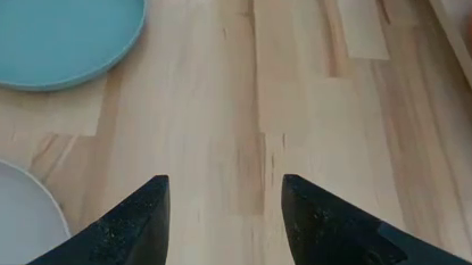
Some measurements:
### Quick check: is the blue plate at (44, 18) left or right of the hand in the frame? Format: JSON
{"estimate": "left"}

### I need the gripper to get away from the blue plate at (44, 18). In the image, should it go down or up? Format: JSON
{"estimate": "down"}

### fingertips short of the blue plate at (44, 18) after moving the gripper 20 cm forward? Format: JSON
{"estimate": true}

